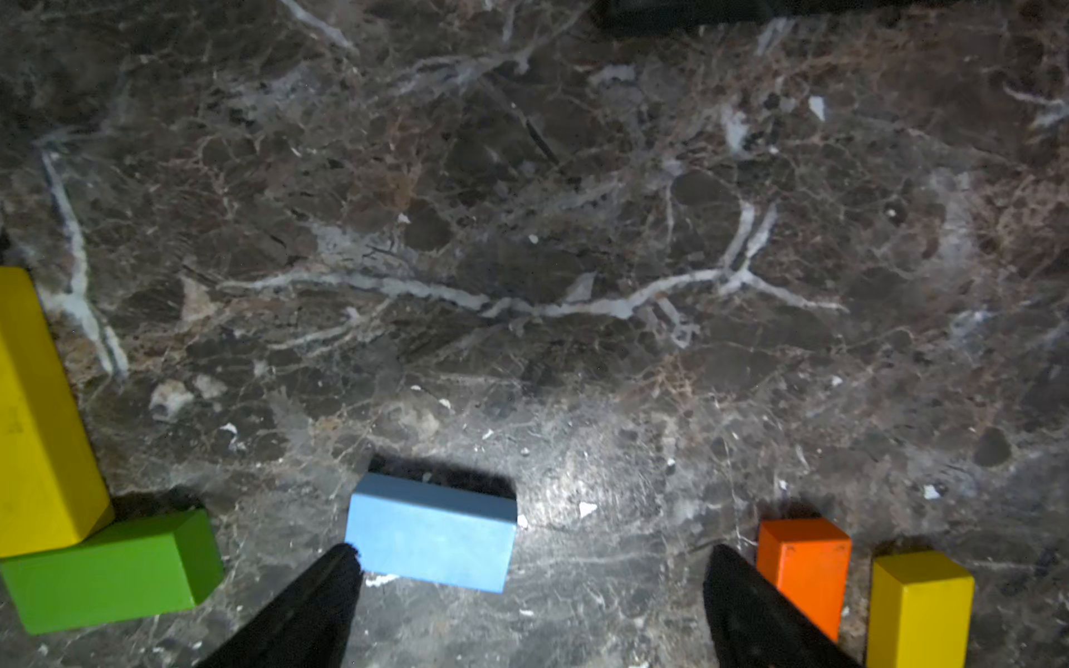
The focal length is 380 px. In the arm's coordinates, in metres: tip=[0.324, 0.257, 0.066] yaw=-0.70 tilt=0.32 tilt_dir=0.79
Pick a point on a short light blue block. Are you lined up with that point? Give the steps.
Short light blue block: pixel (431, 529)
Where the gripper would land: (528, 456)
Offset right in the picture: about -0.035 m
Offset up in the picture: about -0.019 m
Picture right, in the arm's axes = (cos(yaw), sin(yaw)) = (cos(-0.70), sin(-0.70)) = (0.765, -0.644)
Picture up, in the arm's axes = (-sin(yaw), cos(yaw)) = (0.644, 0.765)
Move = offset right * picture right + offset up * picture up = -0.035 * (0.765, -0.644) + (-0.019) * (0.644, 0.765) = (-0.039, 0.008) m
Target = tip + move = (0.324, 0.257) + (-0.039, 0.008) = (0.285, 0.265) m
Length of the move = sqrt((-0.039)^2 + 0.008^2) = 0.040 m
Lined up (within 0.02 m)? 0.040 >= 0.02, so no
